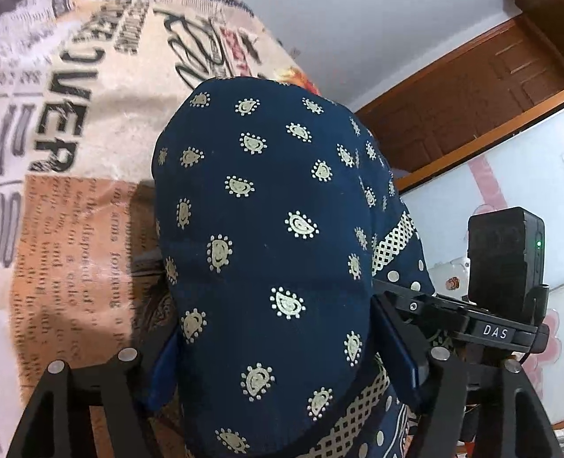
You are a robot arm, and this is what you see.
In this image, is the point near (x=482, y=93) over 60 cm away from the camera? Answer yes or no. Yes
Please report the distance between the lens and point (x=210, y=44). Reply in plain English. Close to 27.9 cm.
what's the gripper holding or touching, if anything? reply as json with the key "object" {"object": "navy cloth with a cream paisley print"}
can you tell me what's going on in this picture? a gripper is up close to a bunched navy cloth with a cream paisley print, above a bed-like surface covered in newspaper-print fabric.
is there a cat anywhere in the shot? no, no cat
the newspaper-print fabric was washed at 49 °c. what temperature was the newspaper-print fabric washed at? 49 °c
